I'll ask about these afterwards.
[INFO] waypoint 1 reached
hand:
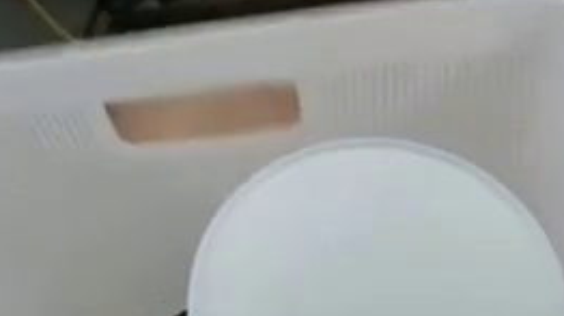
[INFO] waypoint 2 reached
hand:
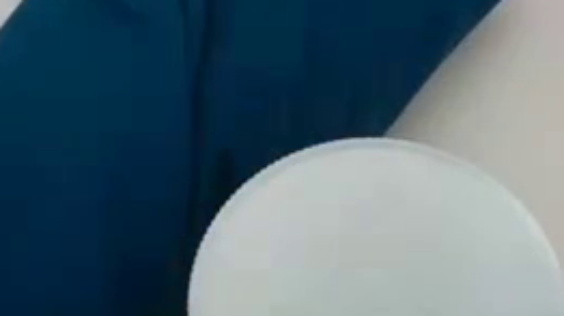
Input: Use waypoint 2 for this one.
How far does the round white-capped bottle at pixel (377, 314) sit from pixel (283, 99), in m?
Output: 0.091 m
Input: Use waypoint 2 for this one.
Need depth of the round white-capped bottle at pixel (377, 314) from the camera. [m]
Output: 0.081 m
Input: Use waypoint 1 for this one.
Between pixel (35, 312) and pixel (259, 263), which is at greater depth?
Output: Pixel (35, 312)
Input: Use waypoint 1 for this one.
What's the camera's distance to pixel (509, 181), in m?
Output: 0.305 m
